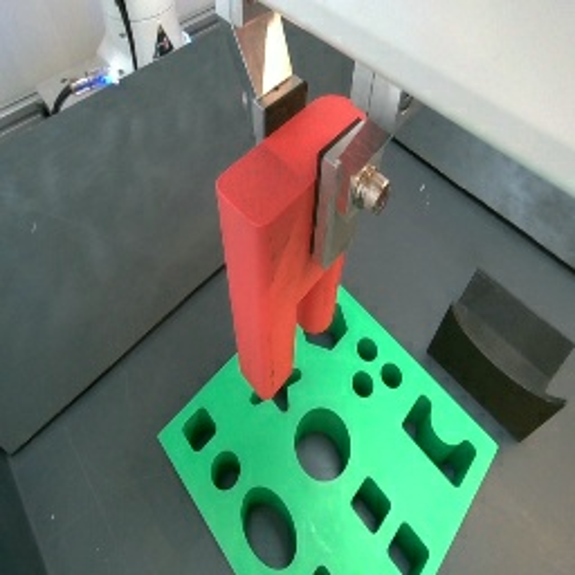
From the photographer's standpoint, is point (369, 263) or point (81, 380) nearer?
point (81, 380)

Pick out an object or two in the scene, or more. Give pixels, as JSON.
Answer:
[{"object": "green board", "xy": [207, 432]}]

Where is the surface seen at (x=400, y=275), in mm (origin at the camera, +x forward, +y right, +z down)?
(484, 166, -15)

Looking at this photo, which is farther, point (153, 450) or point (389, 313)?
point (389, 313)

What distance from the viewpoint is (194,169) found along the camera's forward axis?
450mm

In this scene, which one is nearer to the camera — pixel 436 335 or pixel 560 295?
pixel 436 335

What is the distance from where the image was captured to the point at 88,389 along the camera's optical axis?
1.326ft

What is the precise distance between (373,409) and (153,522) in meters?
0.231

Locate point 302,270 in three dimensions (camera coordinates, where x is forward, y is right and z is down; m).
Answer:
(0.148, 0.009, -0.006)

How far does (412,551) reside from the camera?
0.311 metres

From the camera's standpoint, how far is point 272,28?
4.98 inches

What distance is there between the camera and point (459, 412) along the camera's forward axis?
1.126 ft

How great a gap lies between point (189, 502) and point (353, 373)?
0.192 metres

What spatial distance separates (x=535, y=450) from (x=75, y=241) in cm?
52.4

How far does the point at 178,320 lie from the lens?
1.472ft

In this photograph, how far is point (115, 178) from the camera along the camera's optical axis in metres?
0.392

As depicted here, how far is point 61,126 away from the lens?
35.0 centimetres

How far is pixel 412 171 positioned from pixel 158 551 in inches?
21.18
